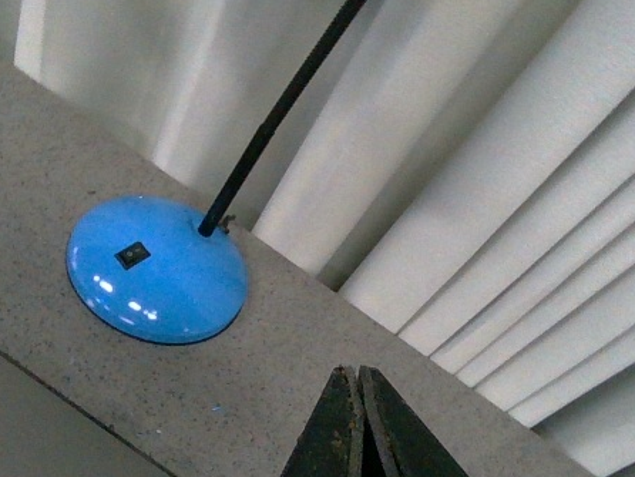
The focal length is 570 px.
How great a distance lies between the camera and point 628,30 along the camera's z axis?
0.33 meters

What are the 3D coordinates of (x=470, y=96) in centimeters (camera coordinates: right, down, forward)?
(11.0, -10.3, 41.7)

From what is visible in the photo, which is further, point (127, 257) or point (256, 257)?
point (256, 257)

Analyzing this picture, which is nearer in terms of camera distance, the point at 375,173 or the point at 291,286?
the point at 375,173

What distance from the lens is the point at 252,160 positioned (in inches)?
15.69

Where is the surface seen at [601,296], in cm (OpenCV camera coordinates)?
(21.1, 4.4, 42.7)

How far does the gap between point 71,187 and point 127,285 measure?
0.12m

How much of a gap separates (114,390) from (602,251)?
13.62 inches

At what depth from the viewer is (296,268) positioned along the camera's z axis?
519 millimetres

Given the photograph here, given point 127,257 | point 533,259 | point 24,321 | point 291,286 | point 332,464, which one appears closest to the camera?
point 332,464

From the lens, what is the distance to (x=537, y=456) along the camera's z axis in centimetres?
50.0

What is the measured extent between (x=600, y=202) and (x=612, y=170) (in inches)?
1.04

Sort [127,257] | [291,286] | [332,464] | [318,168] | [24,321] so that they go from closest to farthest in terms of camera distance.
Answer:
1. [332,464]
2. [24,321]
3. [127,257]
4. [318,168]
5. [291,286]

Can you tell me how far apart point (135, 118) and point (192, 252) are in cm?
18.4

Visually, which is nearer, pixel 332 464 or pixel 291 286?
pixel 332 464

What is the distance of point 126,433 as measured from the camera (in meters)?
0.34

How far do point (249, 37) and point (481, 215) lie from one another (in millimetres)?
219

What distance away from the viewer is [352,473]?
7.2 centimetres

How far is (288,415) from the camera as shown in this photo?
0.40m

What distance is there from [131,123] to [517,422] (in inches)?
18.07

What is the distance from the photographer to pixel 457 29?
0.37 meters

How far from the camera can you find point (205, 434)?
14.24 inches

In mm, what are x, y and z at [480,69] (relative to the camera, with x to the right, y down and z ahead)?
(113, -117, 401)
